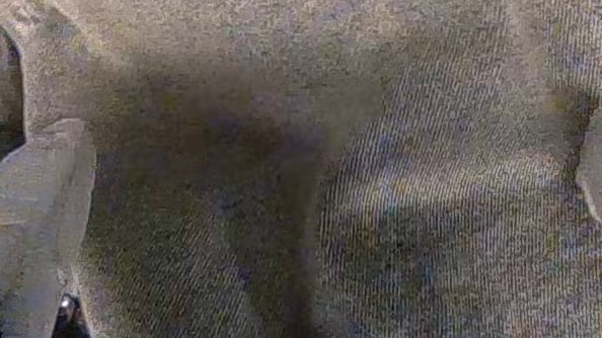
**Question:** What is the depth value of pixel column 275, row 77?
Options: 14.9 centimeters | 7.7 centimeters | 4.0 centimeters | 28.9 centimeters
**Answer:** 14.9 centimeters

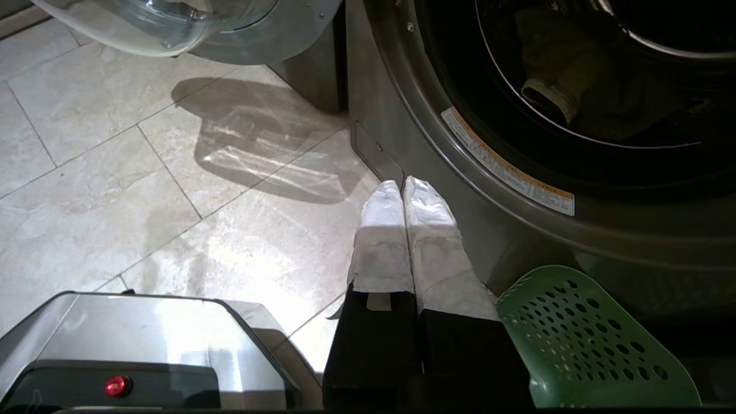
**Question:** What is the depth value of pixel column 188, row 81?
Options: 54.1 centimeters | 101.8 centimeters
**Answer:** 101.8 centimeters

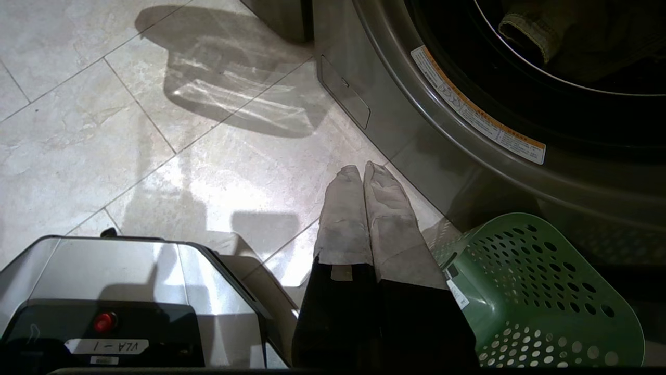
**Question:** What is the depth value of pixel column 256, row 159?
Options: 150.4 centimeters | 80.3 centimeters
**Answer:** 80.3 centimeters

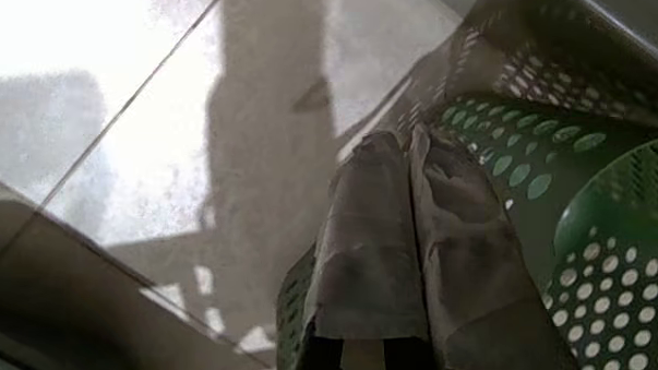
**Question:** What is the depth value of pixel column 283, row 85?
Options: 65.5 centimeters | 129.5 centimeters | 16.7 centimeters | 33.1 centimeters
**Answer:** 65.5 centimeters

